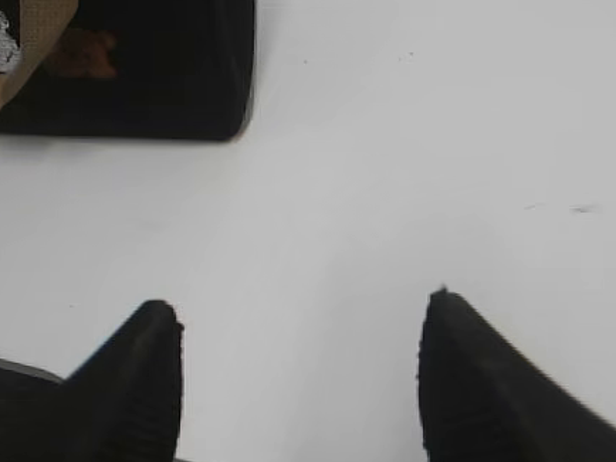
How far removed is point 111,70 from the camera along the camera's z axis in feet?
1.167

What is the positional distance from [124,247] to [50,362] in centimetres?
6.8

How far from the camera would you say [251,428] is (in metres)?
0.322

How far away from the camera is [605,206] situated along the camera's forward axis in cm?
39.0

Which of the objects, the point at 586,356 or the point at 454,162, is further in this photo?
the point at 454,162

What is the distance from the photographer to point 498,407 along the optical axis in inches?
3.34

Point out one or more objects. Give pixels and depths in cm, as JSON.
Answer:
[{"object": "bag", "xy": [165, 21], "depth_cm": 33.4}]

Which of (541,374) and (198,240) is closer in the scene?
(541,374)

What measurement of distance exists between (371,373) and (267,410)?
52 mm

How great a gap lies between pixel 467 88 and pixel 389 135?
64mm

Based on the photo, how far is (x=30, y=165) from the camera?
394mm

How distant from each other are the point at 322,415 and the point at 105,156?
19.2cm

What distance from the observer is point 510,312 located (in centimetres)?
35.4

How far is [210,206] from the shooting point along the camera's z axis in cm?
38.3

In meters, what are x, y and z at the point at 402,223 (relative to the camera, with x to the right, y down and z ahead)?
(0.052, -0.004, 0.381)

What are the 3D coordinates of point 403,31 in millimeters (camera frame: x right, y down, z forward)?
(64, -133, 459)

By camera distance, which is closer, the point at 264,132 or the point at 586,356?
the point at 586,356

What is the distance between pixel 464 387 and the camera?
0.097 m
